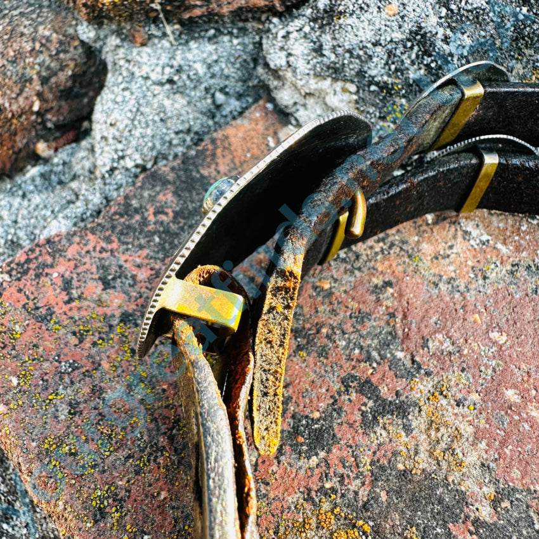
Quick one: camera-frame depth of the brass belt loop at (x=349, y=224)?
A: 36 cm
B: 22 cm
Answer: B
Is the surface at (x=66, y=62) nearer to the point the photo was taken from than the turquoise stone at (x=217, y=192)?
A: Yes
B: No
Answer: B
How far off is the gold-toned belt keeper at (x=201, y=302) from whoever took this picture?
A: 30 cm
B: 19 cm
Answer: B
